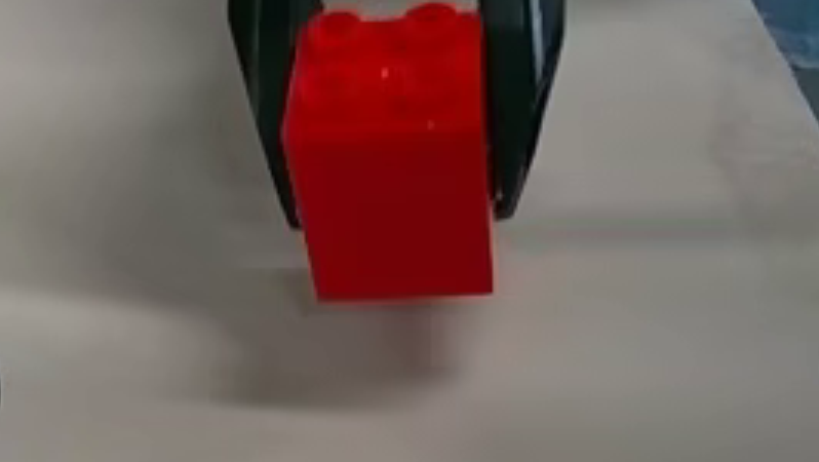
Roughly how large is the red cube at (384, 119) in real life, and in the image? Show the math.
True size ≈ 4.5 cm
Endpoints: (379, 19), (393, 298)
Size in pixels = √((393 - 379)² + (298 - 19)²) = 279 px
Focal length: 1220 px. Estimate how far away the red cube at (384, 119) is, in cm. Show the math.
Depth = focal length × true size / size in pixels = 1220 × 4.5 / 279 = 19.7 cm
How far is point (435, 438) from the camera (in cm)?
20.3
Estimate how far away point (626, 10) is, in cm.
31.5
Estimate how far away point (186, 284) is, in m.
0.238
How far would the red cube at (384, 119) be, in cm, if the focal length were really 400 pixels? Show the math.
Depth = focal length × true size / size in pixels = 400 × 4.5 / 279 = 6.5 cm
